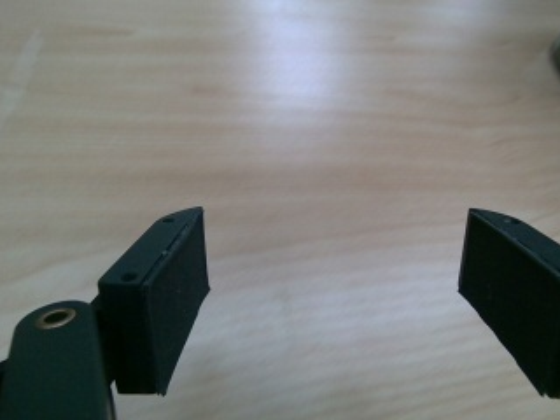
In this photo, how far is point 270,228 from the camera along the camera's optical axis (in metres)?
0.172

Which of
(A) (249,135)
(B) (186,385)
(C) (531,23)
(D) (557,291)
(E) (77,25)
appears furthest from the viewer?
(C) (531,23)

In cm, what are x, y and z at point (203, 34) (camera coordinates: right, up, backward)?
(-4.9, 11.5, -24.9)

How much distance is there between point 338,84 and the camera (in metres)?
0.237

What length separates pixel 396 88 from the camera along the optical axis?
241mm

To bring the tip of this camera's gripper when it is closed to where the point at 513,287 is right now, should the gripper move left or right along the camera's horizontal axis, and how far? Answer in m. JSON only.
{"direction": "right", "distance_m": 0.032}

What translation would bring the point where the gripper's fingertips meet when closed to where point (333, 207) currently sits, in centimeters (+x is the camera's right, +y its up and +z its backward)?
(1.0, 0.8, -7.1)

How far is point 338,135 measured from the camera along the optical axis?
0.211 m

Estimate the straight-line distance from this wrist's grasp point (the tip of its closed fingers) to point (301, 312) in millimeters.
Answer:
54

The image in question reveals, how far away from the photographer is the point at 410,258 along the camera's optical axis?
17.2 cm

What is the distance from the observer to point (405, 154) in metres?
0.209

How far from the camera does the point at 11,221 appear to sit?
0.160m

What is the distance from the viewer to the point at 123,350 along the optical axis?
6.8 centimetres

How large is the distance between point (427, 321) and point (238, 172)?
0.360 feet

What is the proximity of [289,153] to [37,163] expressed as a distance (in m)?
0.118

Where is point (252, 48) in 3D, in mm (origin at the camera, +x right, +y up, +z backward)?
(-17, 106, -247)

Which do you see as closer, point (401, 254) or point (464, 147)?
point (401, 254)

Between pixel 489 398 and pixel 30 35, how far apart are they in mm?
298

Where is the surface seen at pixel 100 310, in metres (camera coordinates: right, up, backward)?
(-0.031, -0.018, -0.068)

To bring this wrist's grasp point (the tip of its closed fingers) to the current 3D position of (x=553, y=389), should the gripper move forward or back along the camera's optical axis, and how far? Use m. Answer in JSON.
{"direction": "back", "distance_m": 0.045}

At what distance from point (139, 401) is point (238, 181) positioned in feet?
0.329

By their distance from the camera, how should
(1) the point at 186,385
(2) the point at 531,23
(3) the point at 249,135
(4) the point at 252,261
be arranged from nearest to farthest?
(1) the point at 186,385, (4) the point at 252,261, (3) the point at 249,135, (2) the point at 531,23

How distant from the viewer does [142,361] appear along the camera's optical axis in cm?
6.8

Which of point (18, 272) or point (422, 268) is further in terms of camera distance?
point (422, 268)

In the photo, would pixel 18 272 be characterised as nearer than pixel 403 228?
Yes

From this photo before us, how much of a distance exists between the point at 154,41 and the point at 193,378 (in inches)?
7.91

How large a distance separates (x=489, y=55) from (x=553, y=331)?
0.917 feet
